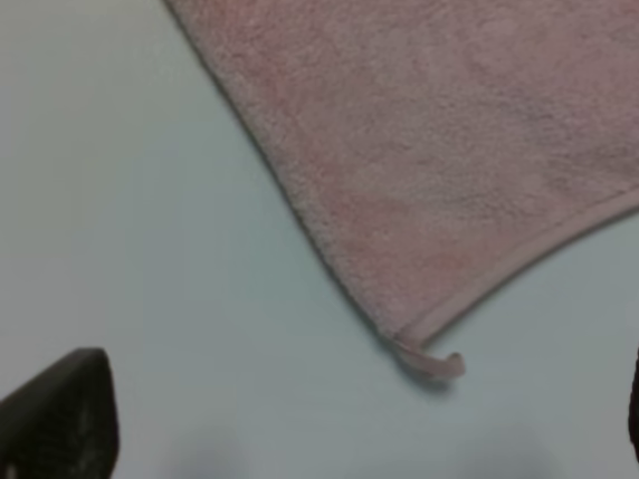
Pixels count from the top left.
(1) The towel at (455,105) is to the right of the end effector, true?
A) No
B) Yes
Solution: B) Yes
